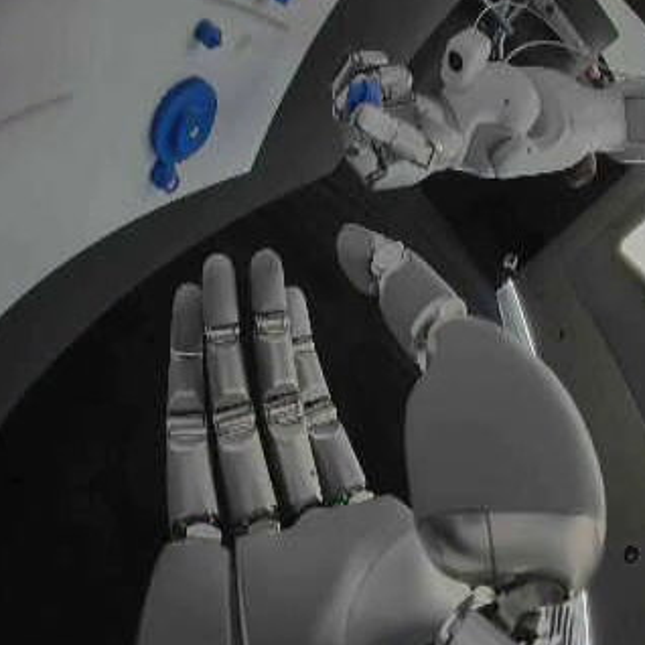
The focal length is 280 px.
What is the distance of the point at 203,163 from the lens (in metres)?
0.264

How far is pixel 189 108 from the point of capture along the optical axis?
18.0 centimetres

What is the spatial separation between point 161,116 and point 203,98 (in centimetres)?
3.6

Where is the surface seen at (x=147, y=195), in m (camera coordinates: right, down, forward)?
(-0.160, -0.091, 0.216)

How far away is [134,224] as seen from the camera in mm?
235

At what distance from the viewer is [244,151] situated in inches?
12.48

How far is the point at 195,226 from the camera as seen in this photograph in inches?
13.55

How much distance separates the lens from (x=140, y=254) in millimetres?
272

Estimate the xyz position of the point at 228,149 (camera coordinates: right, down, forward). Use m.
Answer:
(-0.111, -0.156, 0.285)

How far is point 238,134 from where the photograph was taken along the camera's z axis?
0.283 metres

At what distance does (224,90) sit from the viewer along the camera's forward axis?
8.36 inches

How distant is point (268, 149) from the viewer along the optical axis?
0.372 meters

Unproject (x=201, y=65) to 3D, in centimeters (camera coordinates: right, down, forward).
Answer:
(-10.0, -15.7, 17.2)

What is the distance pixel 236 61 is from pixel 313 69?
154mm

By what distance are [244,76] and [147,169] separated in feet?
0.362
